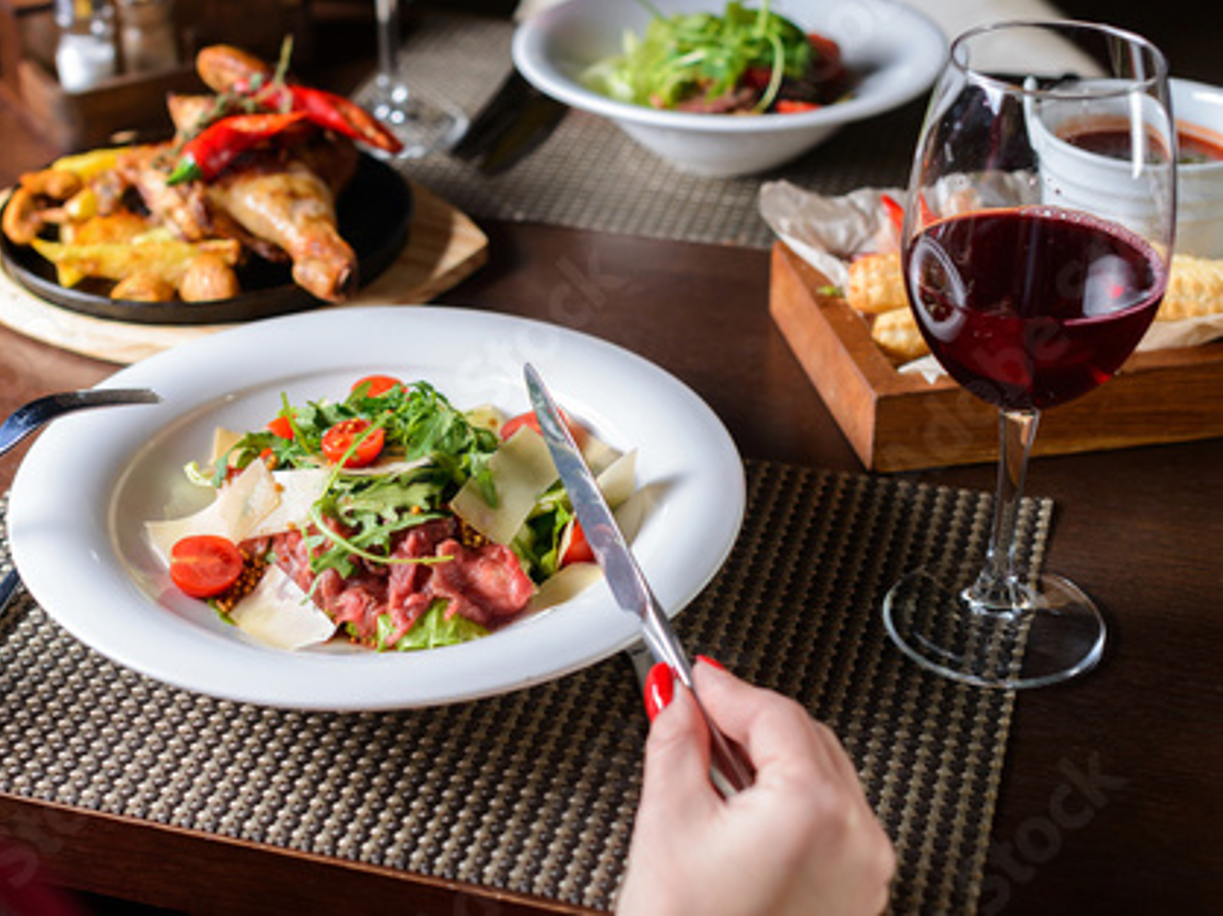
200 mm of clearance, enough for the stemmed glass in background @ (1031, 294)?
yes
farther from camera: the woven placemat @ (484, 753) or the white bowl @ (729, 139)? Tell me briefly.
The white bowl, by depth.
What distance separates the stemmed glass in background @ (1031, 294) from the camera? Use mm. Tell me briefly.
Looks like 805 mm.
